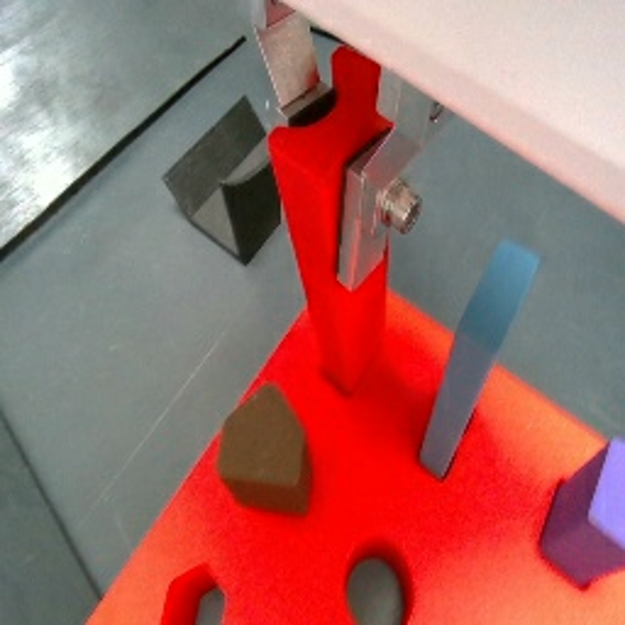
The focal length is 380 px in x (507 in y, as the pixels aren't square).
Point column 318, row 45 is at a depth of fifty-two centimetres.
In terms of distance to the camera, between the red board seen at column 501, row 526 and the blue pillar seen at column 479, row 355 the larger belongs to the red board.
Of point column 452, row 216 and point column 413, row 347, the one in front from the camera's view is point column 413, row 347.
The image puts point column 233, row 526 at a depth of twenty-one centimetres.
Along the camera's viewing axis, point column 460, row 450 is twenty-two centimetres out.
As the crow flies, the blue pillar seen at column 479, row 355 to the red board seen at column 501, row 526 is ten centimetres.
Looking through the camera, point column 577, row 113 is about five centimetres away.
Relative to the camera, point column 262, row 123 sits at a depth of forty-six centimetres.
